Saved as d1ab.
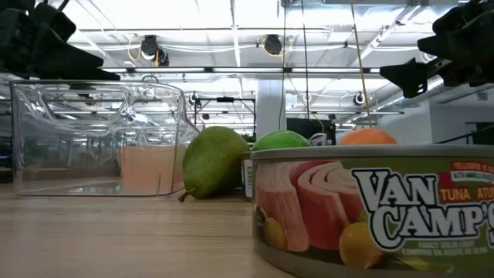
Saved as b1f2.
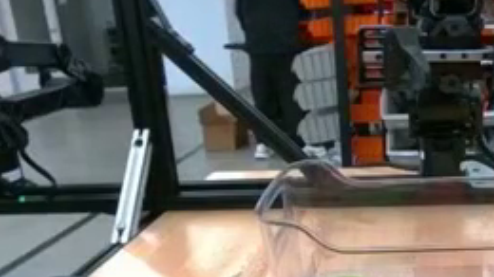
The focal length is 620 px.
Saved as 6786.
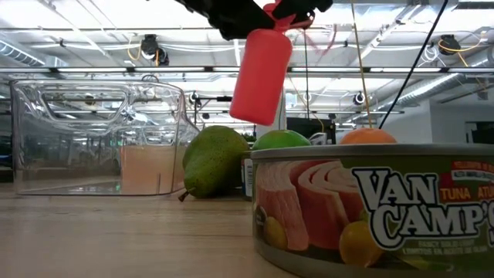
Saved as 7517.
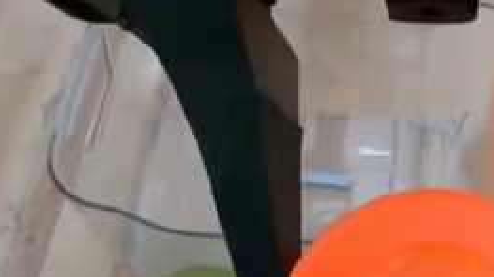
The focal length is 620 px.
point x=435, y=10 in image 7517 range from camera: 5.4 inches
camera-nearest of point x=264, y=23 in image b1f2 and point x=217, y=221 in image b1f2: Point x=217, y=221 in image b1f2
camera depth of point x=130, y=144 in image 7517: 17.4 inches
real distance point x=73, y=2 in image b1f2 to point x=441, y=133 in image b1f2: 212.4 inches
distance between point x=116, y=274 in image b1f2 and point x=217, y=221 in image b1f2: 6.3 inches
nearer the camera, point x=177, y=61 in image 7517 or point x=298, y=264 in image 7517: Point x=298, y=264 in image 7517
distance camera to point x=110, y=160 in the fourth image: 17.1 inches
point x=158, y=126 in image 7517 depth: 17.8 inches
